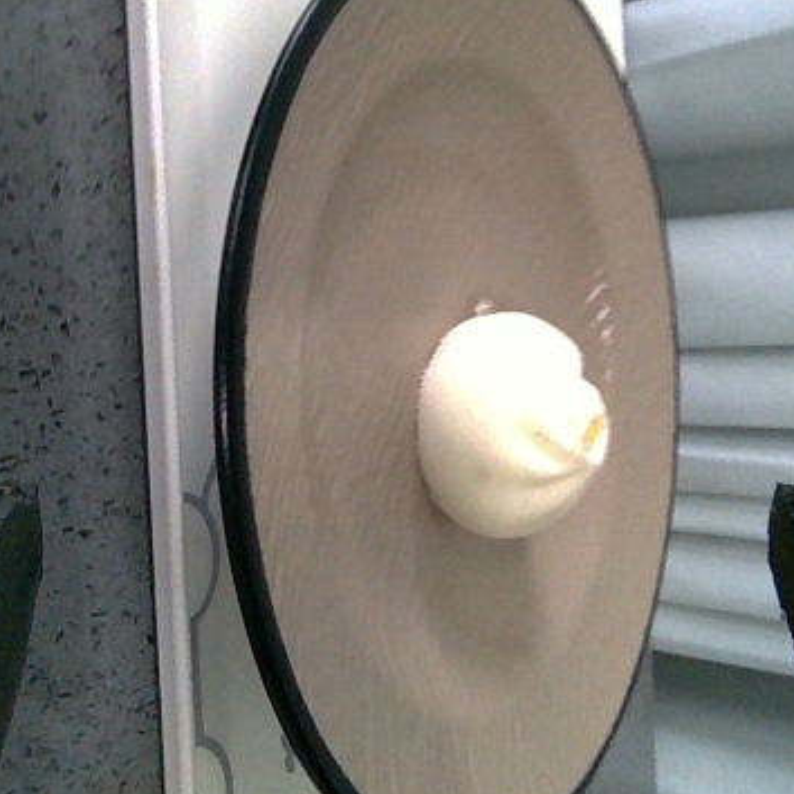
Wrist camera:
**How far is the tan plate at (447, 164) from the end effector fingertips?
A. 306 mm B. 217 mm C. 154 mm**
C

